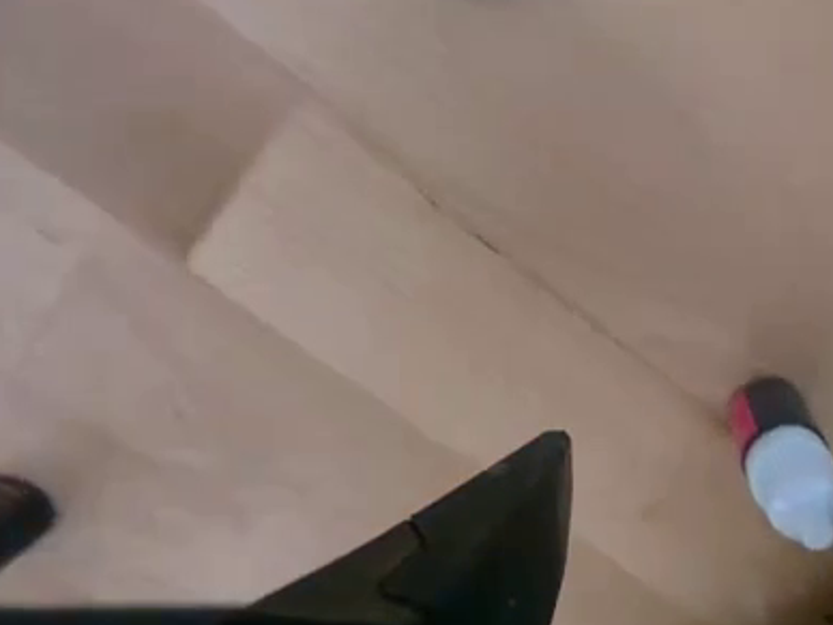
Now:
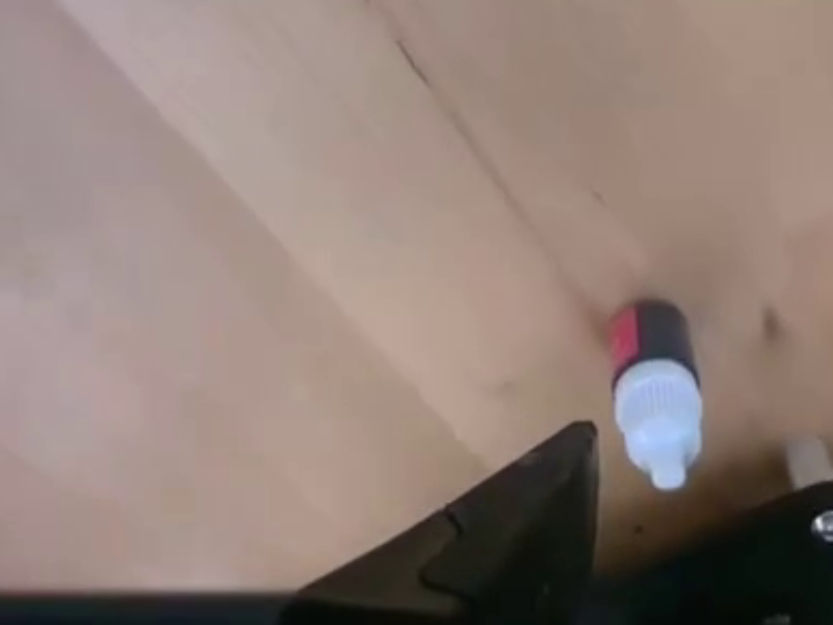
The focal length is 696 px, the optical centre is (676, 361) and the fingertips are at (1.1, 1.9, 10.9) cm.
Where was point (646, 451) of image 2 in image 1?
[787, 516]
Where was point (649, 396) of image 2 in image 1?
[776, 463]
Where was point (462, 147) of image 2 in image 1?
[548, 300]
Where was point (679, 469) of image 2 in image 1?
[828, 528]
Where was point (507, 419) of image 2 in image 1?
[664, 543]
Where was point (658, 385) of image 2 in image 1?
[781, 450]
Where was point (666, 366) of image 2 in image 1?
[785, 431]
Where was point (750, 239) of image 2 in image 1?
[829, 292]
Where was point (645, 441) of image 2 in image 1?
[783, 507]
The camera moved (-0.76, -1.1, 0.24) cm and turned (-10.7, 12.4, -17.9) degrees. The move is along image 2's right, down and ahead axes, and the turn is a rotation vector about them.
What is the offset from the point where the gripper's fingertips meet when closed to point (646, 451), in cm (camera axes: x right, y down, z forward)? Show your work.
Same point in image 1: (787, 516)
Lens distortion: small
Without the rotation = (787, 516) rotated by (10.7, -12.4, 17.9) degrees = (605, 387)
Shift in y = 387 − 451 = -64 px
Pixels from centre = 387 − 361 = 26 px
Depth = (focal length × move down − pixels from centre × move ahead) / shift = (696 × (-1.1) − 26 × 0.24) / (-64) = (-765.6 − 6.24) / (-64) = -771.84 / (-64) = 12.1 cm
Right of the camera = (x − centre x) × depth / focal length = (646 − 676) × 12.1 / 696 = -0.5 cm
Down from the camera = (y − centre y) × depth / focal length = (451 − 361) × 12.1 / 696 = 1.6 cm
From the fingertips = (right, down, depth) − fingertips = (-0.5, 1.6, 12.1) − (1.1, 1.9, 10.9) = (-1.6, -0.3, 1.2) cm
Between the fingers? maybe
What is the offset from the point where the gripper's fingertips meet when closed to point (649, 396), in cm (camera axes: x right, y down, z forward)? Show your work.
Same point in image 1: (776, 463)
Lens distortion: small
Without the rotation = (776, 463) rotated by (10.7, -12.4, 17.9) degrees = (611, 336)
Shift in y = 336 − 396 = -60 px
Pixels from centre = 336 − 361 = -25 px
Depth = (focal length × move down − pixels from centre × move ahead) / shift = (696 × (-1.1) − (-25) × 0.24) / (-60) = (-765.6 − (-6)) / (-60) = -759.6 / (-60) = 12.7 cm
Right of the camera = (x − centre x) × depth / focal length = (649 − 676) × 12.7 / 696 = -0.5 cm
Down from the camera = (y − centre y) × depth / focal length = (396 − 361) × 12.7 / 696 = 0.6 cm
From the fingertips = (right, down, depth) − fingertips = (-0.5, 0.6, 12.7) − (1.1, 1.9, 10.9) = (-1.6, -1.3, 1.8) cm
Between the fingers? no
